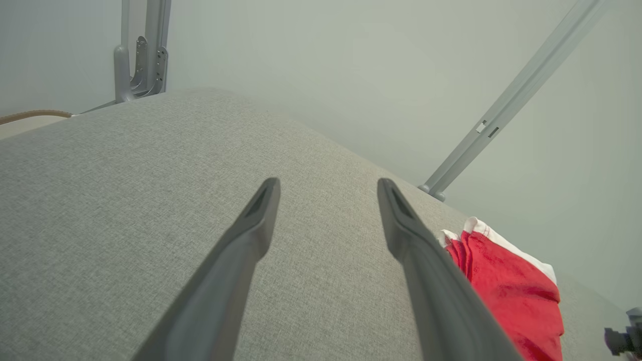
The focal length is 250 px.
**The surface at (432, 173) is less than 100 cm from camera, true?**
yes

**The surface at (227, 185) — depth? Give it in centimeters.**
25.5

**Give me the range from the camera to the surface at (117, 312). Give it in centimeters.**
14.7

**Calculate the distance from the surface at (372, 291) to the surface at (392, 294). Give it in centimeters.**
2.3

